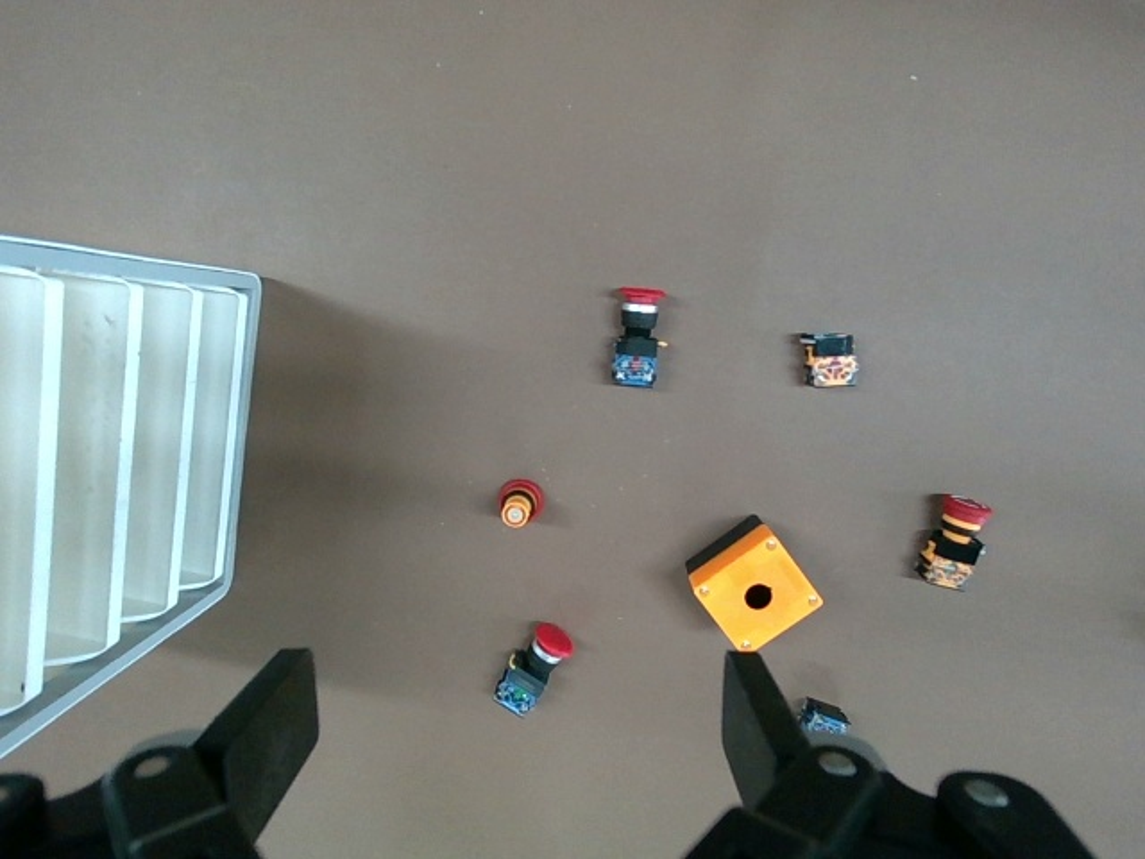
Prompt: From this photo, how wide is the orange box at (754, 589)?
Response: 7.6 cm wide.

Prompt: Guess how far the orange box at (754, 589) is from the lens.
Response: 55.4 cm, roughly.

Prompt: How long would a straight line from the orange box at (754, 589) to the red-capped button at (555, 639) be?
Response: Somewhere around 17.6 cm.

